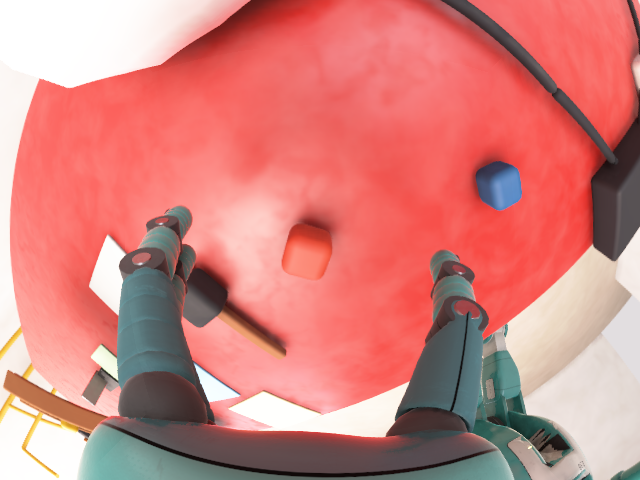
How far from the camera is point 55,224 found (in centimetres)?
19.7

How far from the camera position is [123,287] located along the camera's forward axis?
0.06 meters

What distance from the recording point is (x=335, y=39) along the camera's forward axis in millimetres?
138

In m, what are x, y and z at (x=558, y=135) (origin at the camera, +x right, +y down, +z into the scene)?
(0.250, -0.109, 0.156)

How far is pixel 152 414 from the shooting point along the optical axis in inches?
1.09

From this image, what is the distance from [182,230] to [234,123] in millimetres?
103

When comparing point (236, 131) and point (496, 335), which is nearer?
point (236, 131)

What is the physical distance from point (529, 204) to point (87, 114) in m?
0.46

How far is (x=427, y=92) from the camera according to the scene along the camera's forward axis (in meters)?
0.15

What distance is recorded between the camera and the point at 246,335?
239mm

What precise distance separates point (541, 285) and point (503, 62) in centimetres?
28.3

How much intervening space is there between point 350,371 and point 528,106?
366mm

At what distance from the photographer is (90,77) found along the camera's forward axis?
0.215ft

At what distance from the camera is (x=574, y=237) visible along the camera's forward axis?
0.21m

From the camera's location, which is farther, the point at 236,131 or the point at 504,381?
the point at 504,381

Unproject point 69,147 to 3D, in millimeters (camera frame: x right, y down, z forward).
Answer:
(-275, -101, 158)

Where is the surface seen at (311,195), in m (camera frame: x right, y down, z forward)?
(-0.007, -0.035, 0.192)

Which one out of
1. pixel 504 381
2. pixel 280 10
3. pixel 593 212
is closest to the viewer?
pixel 280 10

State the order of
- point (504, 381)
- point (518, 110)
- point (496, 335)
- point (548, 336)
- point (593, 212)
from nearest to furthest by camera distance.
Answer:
point (518, 110) → point (593, 212) → point (504, 381) → point (496, 335) → point (548, 336)

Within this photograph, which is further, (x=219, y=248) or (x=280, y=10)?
(x=219, y=248)

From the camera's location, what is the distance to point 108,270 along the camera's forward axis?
0.22 m

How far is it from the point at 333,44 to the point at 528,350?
101.48 inches

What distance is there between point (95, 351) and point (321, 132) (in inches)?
21.82
